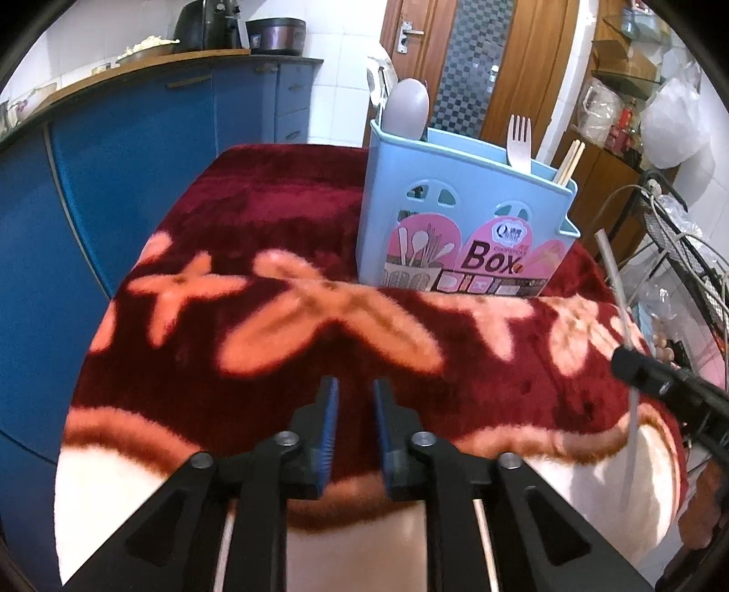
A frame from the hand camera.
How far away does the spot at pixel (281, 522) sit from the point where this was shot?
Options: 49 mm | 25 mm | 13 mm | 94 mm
49 mm
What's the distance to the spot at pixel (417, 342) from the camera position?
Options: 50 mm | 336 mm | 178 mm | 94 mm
178 mm
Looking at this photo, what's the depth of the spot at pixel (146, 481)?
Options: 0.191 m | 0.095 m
0.095 m
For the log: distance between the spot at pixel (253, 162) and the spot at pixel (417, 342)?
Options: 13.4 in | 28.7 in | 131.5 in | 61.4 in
13.4 in
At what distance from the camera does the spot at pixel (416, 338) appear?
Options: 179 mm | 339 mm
179 mm
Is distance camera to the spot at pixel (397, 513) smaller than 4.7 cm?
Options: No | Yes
No
